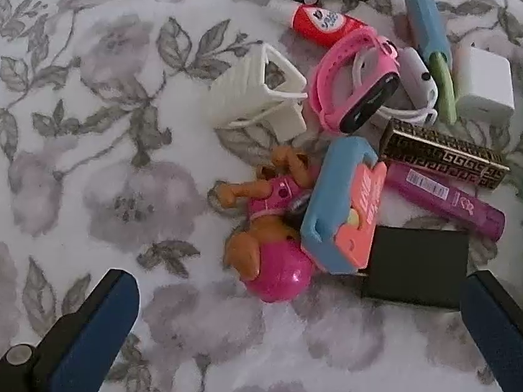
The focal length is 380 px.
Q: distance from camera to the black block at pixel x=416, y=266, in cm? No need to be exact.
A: 18 centimetres
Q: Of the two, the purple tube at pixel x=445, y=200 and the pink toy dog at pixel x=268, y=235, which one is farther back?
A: the purple tube
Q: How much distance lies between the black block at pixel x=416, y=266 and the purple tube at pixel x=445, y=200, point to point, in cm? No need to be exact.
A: 5 centimetres
